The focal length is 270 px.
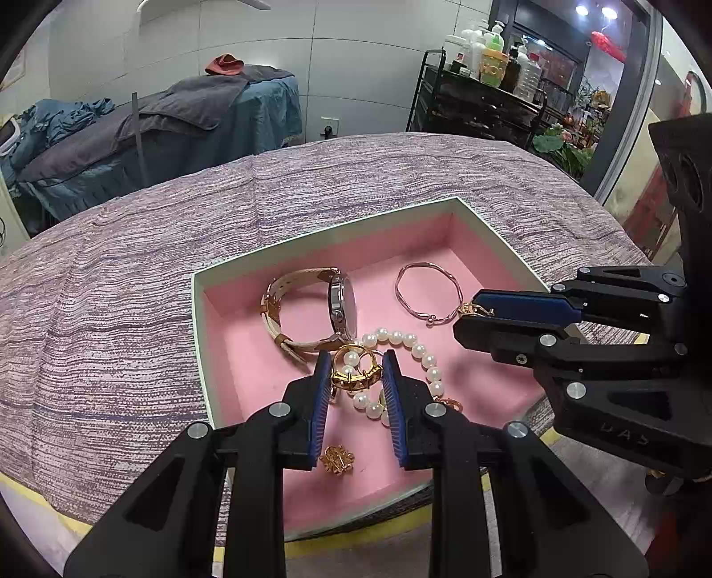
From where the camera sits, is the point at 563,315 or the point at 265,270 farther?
the point at 265,270

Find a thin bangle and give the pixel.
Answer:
(427,294)

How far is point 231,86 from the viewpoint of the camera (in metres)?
0.534

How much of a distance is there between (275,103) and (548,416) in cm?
95.1

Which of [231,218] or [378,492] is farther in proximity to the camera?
[231,218]

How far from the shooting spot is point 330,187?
277mm

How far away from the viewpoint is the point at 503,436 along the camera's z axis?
6.4 centimetres

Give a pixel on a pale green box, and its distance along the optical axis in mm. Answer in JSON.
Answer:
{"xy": [312, 242], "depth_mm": 170}

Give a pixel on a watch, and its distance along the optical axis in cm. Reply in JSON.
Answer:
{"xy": [343, 307], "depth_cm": 14.8}

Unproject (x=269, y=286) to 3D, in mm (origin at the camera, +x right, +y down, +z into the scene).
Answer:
(-56, 0, 173)

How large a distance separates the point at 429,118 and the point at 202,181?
0.675 m

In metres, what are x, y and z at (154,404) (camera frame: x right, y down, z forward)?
(-0.133, 0.078, 0.133)

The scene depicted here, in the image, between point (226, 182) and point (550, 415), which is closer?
point (550, 415)

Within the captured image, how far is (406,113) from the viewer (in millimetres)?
1077

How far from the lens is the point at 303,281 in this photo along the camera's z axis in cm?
18.4

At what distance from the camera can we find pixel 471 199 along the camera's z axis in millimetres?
266

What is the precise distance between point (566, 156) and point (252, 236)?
259.8 centimetres

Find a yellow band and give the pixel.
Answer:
(76, 527)

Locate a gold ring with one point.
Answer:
(356, 374)

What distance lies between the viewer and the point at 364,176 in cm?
29.2

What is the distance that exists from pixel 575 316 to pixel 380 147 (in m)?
0.324

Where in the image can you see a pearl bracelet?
(423, 356)

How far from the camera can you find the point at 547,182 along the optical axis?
350mm
